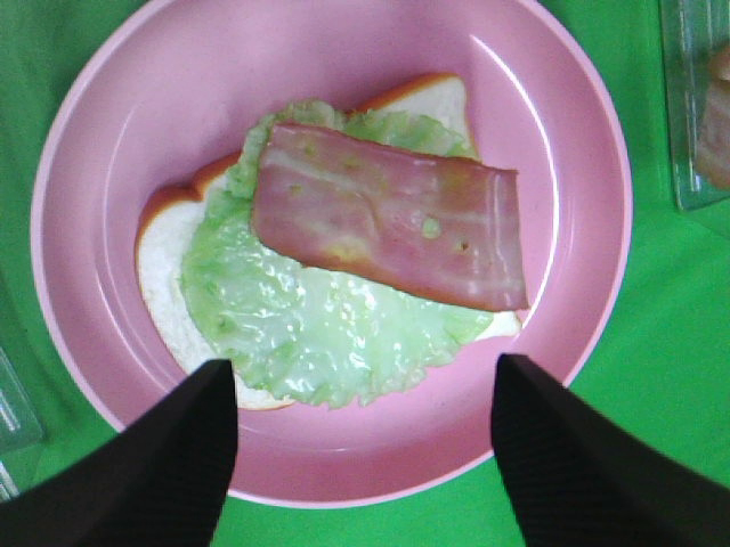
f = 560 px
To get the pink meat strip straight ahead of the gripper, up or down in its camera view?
up
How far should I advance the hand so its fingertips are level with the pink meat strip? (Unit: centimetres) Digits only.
6.4
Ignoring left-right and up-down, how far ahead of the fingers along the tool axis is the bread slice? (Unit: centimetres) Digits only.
7.9
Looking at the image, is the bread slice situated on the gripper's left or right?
left
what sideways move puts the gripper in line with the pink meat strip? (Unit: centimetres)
0.9 right
